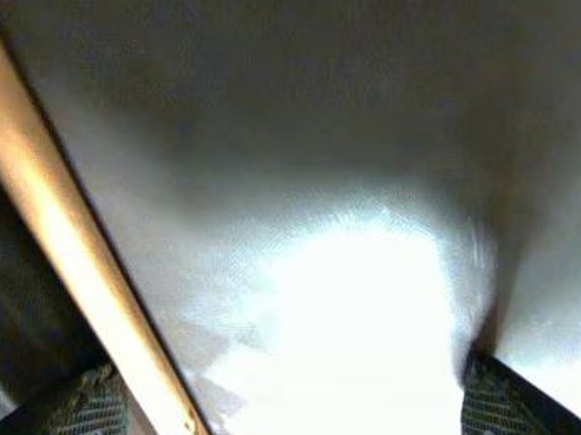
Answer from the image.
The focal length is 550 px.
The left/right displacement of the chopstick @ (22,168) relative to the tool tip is 3 cm to the left.
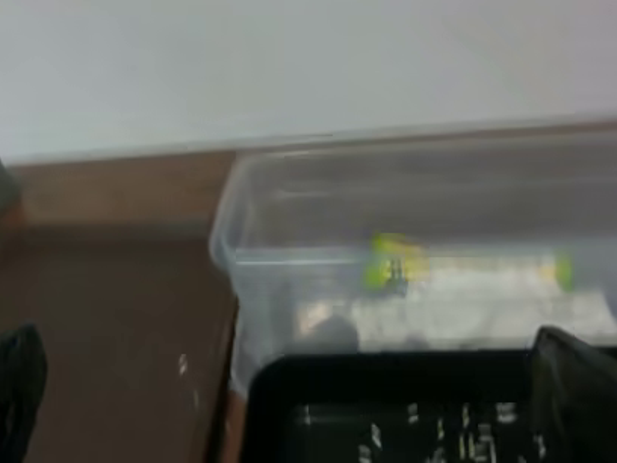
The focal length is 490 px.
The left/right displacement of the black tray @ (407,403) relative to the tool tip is 7 cm to the right.
